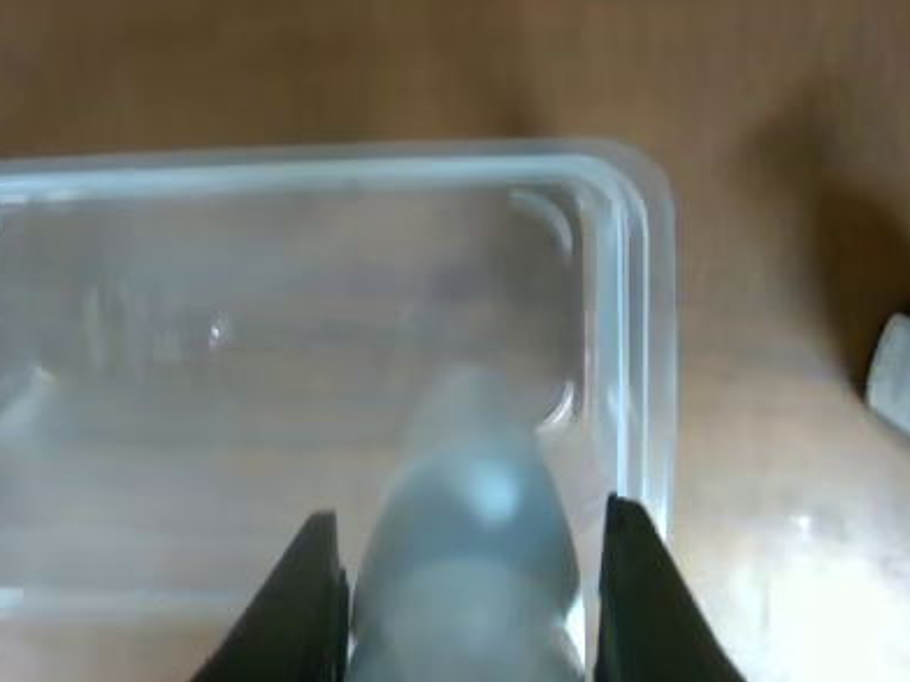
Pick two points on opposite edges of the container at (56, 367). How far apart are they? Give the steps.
True size: about 20.2 cm
Opposite edges: (171, 156), (189, 610)
Size in pixels = sqrt((189 - 171)^2 + (610 - 156)^2) = 454 px
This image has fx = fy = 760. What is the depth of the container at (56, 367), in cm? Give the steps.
Distance from the camera = focal length * true size / size in pixels = 760 * 20.2 / 454 = 33.8 cm
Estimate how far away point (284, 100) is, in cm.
29.7
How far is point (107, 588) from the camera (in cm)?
34.1
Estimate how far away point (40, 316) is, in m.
0.323
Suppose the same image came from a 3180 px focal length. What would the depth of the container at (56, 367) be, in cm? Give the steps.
Distance from the camera = focal length * true size / size in pixels = 3180 * 20.2 / 454 = 141.5 cm
